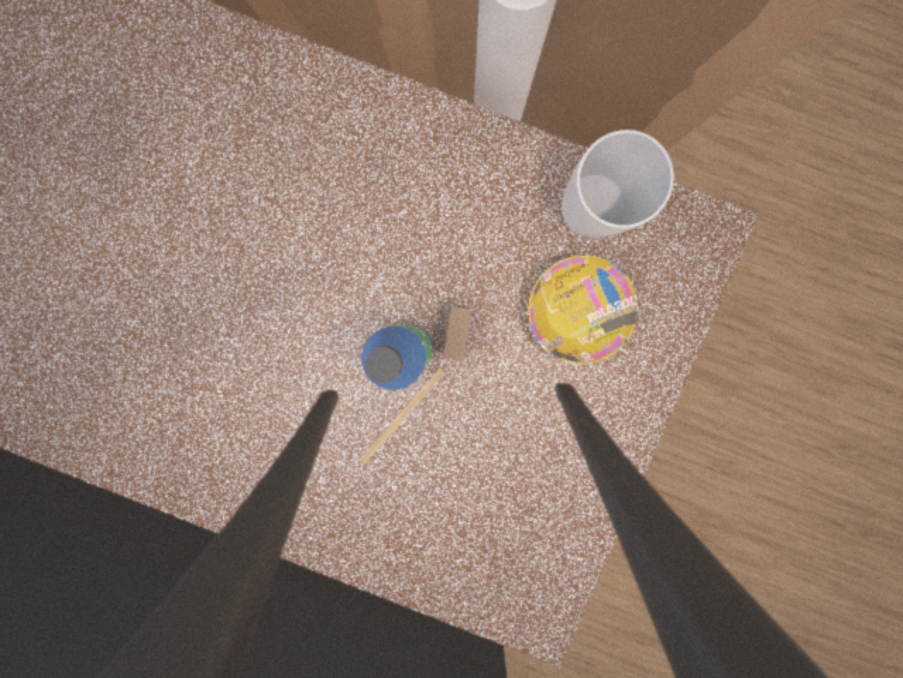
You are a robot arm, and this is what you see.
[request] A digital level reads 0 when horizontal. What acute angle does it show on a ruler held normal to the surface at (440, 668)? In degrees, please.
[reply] 0
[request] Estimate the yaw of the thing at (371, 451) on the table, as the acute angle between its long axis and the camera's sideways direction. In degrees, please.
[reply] 49
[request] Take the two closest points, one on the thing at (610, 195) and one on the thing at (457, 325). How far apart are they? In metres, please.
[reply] 0.142
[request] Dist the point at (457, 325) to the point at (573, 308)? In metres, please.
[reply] 0.140
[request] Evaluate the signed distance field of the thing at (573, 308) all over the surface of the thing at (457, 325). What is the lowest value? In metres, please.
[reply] 0.062
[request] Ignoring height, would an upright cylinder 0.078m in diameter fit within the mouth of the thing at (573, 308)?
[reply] Yep
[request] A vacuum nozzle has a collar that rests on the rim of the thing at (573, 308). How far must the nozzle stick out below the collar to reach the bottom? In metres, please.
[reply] 0.027
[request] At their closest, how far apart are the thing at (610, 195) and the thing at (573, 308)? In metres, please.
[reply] 0.022
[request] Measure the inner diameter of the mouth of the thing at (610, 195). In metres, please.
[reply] 0.083
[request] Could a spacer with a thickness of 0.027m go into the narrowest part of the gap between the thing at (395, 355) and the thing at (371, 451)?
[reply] Nope
